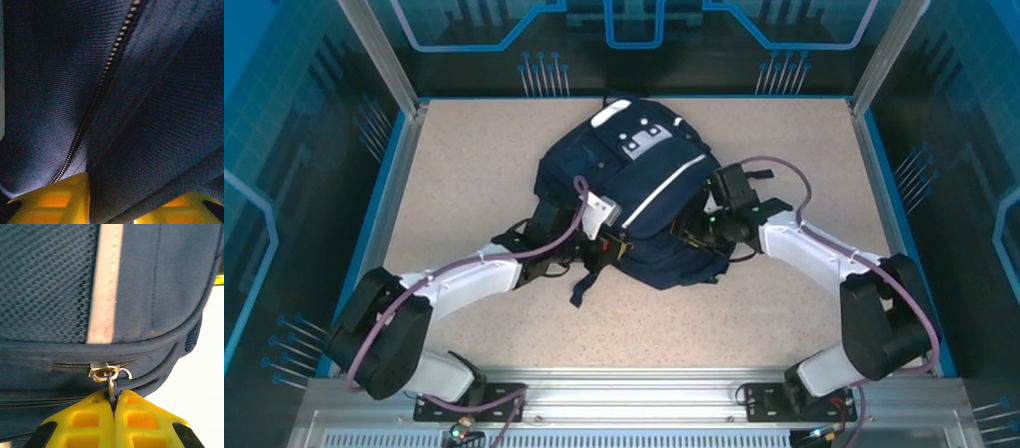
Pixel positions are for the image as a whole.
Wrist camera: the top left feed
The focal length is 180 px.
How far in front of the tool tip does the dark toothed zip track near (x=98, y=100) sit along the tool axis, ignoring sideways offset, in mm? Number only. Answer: 6
